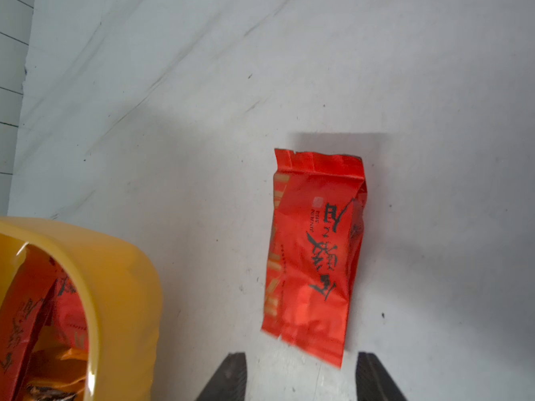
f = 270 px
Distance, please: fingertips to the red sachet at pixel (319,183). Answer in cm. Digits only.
8.0
